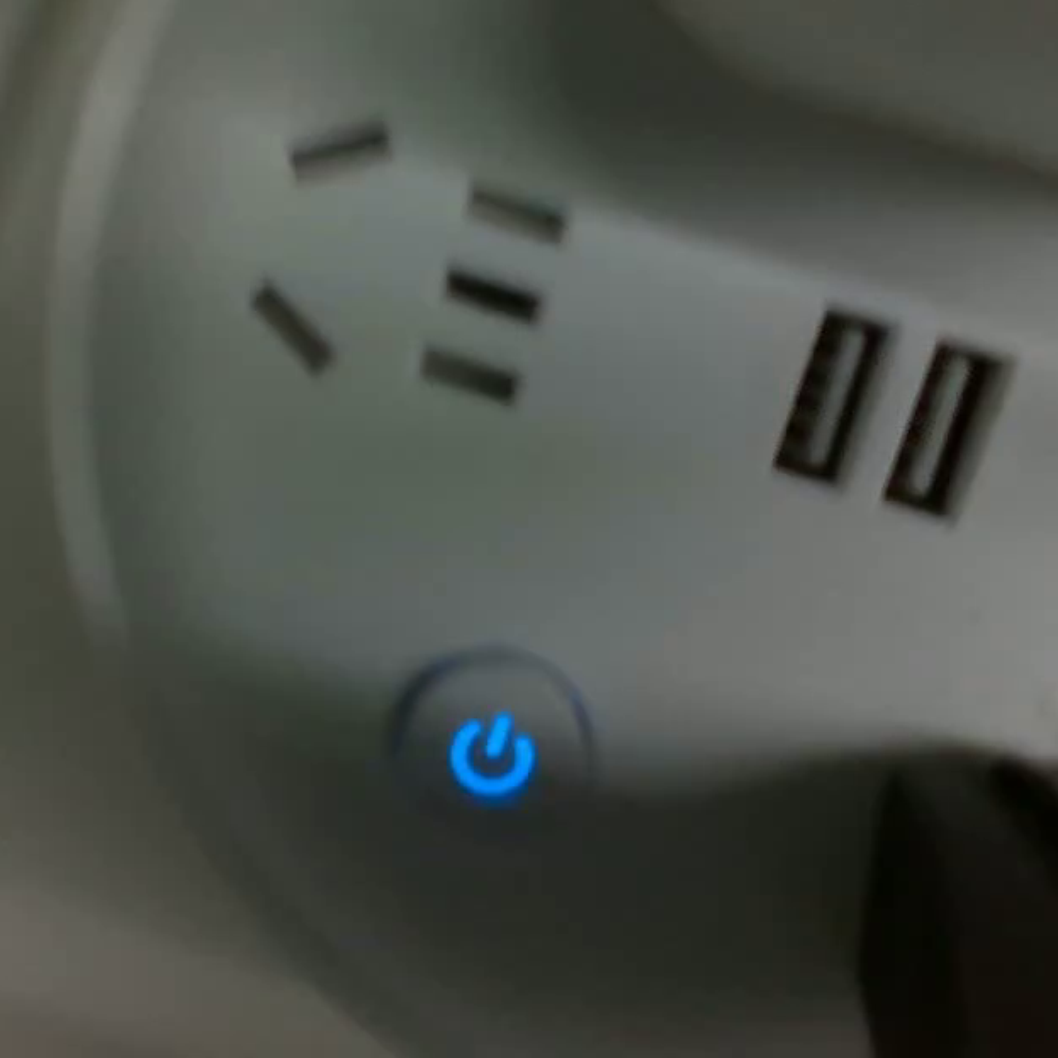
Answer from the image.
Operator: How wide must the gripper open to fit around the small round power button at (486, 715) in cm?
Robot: 1.5cm
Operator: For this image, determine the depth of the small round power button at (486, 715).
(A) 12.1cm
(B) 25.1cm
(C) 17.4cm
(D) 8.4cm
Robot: (A)
